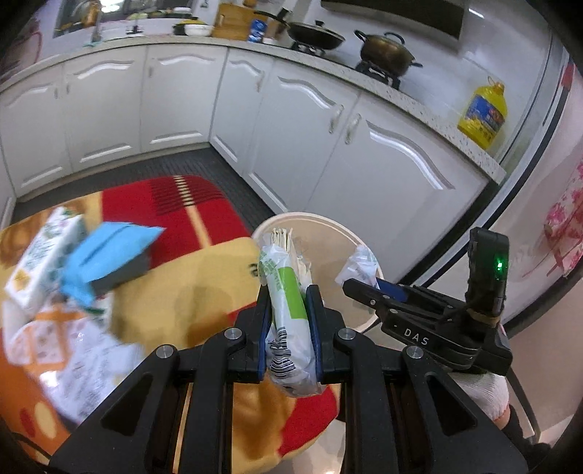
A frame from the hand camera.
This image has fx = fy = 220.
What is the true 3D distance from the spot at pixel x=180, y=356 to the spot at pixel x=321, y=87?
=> Approximately 0.818 meters
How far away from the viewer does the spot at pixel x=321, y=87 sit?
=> Approximately 0.638 meters
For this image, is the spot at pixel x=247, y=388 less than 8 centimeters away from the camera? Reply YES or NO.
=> NO
